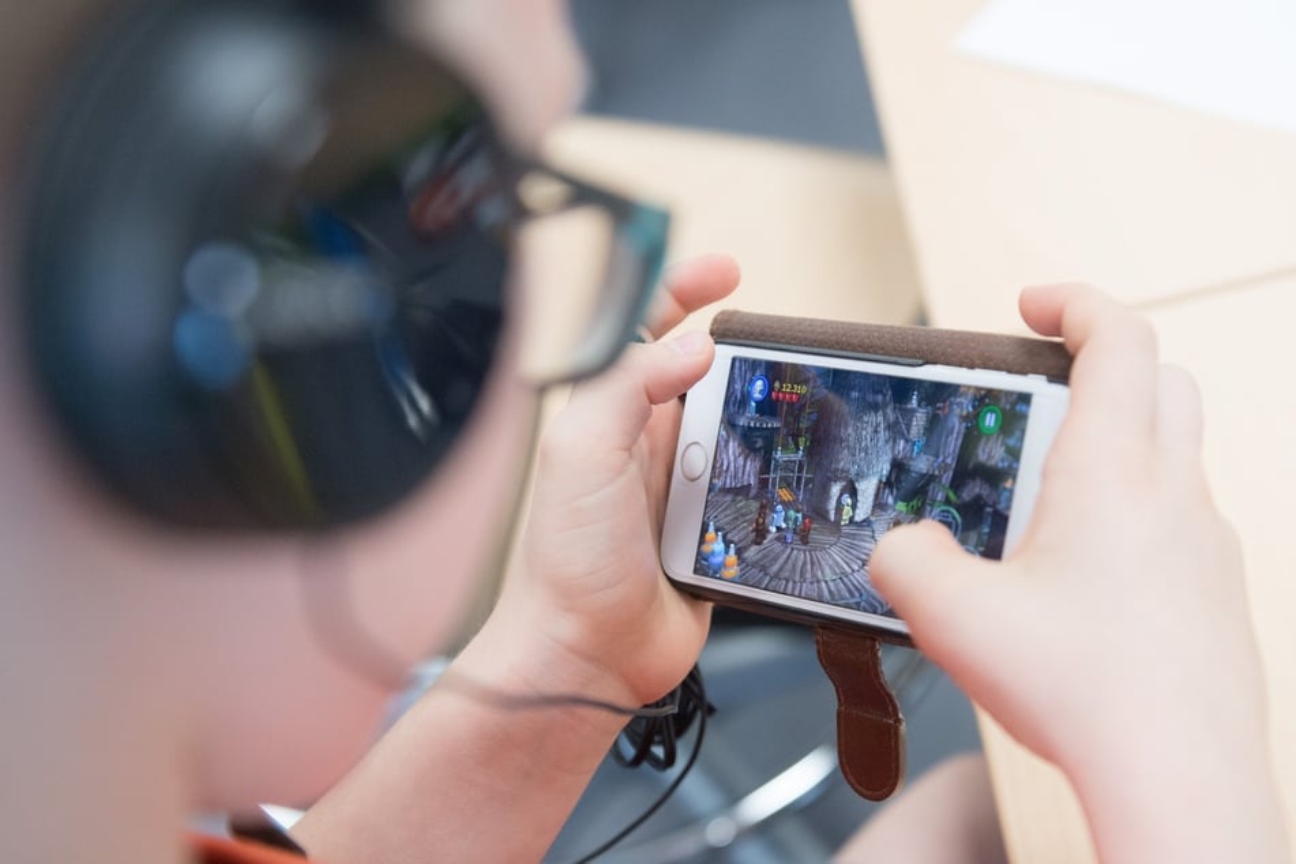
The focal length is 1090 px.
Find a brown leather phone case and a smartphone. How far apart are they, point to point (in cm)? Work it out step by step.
Brown leather phone case: at (840, 638), depth ≈ 31.1 cm
Smartphone: at (844, 474), depth ≈ 30.9 cm
Gap in the image plane ≈ 4.7 cm
Depth gap = 31.1 − 30.9 = 0.2 cm
Total distance = √(gap in the image plane² + depth gap²) = √(4.7² + 0.2²) = 4.7 cm
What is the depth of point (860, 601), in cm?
30.3
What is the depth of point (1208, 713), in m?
0.229
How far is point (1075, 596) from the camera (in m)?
0.234
